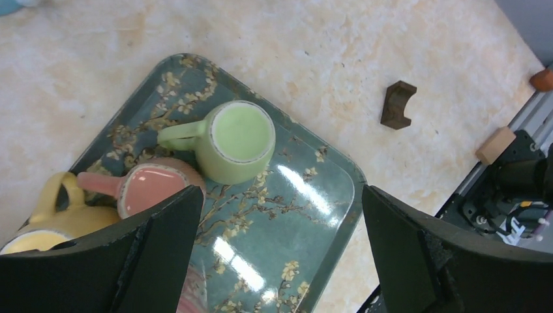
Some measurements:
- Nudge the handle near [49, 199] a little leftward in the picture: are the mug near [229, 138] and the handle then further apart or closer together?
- Further apart
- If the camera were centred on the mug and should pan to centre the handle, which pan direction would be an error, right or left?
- Right
